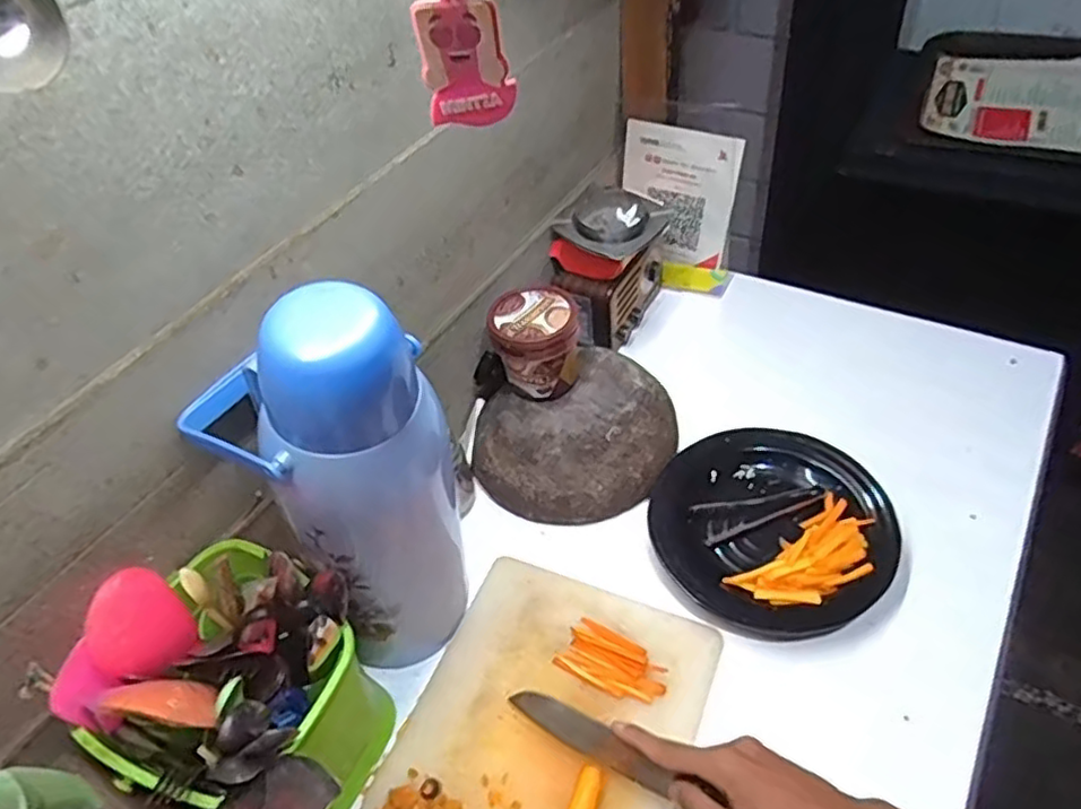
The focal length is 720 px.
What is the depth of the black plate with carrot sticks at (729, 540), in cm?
69.3
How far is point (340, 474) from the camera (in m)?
0.49
